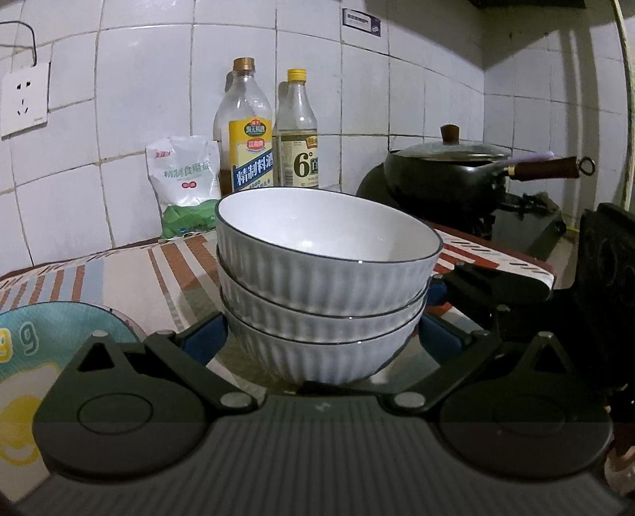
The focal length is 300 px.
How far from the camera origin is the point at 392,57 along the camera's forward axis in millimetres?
598

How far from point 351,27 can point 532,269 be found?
0.571 m

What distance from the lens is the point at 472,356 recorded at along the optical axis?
7.9cm

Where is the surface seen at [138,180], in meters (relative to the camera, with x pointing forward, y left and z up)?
(0.378, 0.271, 0.096)

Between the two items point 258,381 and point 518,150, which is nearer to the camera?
point 258,381

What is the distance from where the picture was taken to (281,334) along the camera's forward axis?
0.390 ft

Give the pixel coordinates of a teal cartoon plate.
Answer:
[44, 337]

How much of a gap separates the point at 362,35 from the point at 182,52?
39.0cm

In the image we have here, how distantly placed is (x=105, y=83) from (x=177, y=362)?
0.433m

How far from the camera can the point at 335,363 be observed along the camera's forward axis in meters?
0.121

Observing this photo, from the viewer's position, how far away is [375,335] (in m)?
0.118

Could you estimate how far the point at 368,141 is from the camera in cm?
63.5

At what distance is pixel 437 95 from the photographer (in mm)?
743

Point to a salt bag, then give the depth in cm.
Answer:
(183, 183), 39.4 cm

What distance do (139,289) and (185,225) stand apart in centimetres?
15.1

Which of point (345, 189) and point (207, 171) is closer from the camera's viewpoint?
point (207, 171)

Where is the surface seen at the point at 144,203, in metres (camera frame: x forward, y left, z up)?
(0.395, 0.268, 0.062)

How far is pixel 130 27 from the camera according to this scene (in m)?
0.278

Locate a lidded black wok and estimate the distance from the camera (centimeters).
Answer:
(449, 175), 46.0 centimeters

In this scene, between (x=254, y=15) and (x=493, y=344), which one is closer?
(x=493, y=344)
